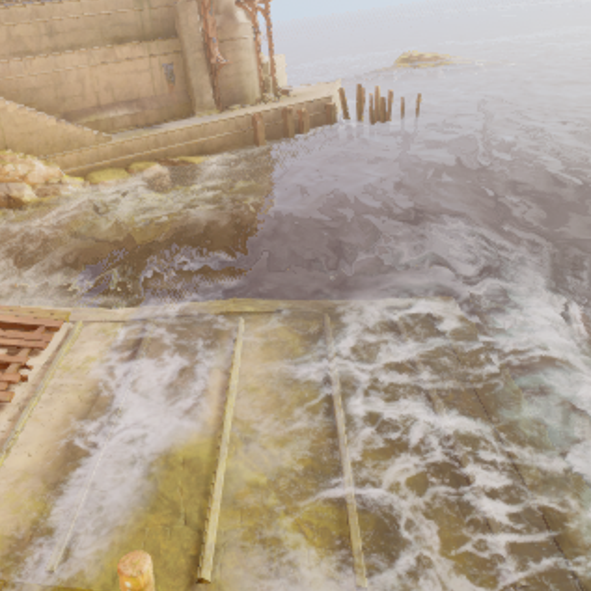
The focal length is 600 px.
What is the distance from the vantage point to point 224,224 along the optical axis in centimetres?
1884

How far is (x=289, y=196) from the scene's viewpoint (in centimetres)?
2228

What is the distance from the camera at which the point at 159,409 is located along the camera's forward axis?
30.4ft

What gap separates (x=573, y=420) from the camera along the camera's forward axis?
930cm

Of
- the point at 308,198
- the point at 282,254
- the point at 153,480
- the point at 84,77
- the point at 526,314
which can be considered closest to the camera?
the point at 153,480

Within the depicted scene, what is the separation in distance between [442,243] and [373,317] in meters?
6.05

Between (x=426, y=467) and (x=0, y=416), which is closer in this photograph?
(x=426, y=467)

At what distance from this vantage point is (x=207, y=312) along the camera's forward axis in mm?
11945

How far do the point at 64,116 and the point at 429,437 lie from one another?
21.4m

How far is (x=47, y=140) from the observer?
2155cm

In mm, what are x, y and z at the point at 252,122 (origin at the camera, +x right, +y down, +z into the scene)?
(-2003, -8013, 26561)

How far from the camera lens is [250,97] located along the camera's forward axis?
29188mm

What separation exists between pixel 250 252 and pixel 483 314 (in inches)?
260

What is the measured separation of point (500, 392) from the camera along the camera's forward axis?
9671mm

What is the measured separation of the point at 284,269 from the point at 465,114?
865 inches

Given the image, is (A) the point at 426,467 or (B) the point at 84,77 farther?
(B) the point at 84,77

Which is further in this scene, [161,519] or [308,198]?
[308,198]

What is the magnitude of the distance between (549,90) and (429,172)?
768 inches

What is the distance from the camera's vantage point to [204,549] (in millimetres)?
6936

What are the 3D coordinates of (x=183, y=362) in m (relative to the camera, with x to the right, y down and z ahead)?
(-1.98, 1.12, 10.45)

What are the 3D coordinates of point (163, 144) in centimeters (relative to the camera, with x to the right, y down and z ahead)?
(-569, -649, 2438)

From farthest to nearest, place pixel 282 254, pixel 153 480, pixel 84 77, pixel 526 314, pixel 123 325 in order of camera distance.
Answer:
1. pixel 84 77
2. pixel 282 254
3. pixel 526 314
4. pixel 123 325
5. pixel 153 480

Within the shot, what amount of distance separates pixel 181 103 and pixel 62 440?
21.5 metres
